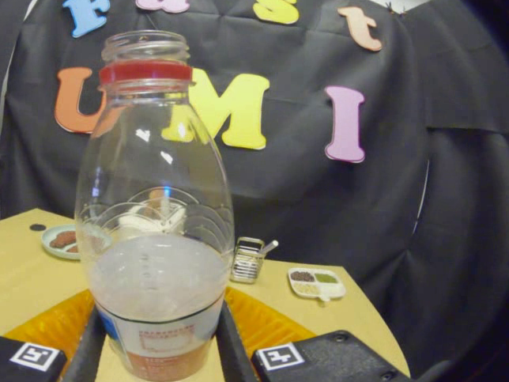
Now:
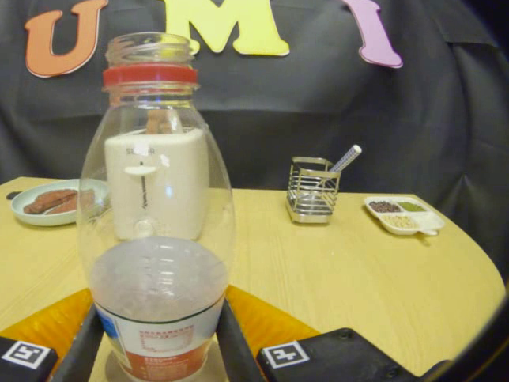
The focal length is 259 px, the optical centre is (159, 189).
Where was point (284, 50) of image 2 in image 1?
[262, 144]
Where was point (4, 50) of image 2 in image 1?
[36, 92]
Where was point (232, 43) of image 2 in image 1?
[221, 134]
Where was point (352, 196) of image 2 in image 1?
[283, 265]
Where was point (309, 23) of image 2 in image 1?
[291, 118]
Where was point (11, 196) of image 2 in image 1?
[35, 228]
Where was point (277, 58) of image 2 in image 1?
[253, 151]
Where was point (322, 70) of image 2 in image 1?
[288, 164]
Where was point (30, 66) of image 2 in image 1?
[58, 118]
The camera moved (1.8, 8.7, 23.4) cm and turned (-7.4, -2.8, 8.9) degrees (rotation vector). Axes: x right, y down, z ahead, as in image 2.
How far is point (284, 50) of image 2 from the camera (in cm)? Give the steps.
Same point in image 1: (262, 144)
Lens distortion: too large to triangulate
Estimated depth ≈ 50.5 cm
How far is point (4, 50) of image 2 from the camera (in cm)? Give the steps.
Same point in image 1: (36, 92)
Lens distortion: too large to triangulate
Estimated depth ≈ 74.5 cm
